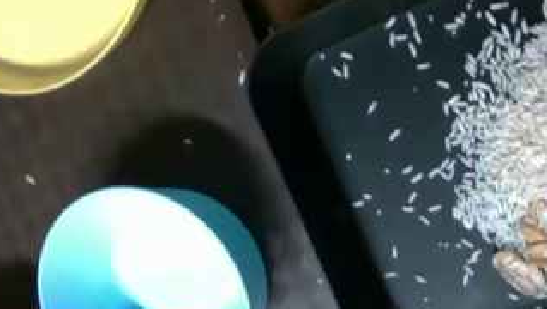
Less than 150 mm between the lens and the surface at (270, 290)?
No.
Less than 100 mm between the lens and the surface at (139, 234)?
No.
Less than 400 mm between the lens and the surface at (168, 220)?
Yes.
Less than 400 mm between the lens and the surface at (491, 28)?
Yes.
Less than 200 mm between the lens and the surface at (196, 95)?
No.
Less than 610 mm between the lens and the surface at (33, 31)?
Yes.
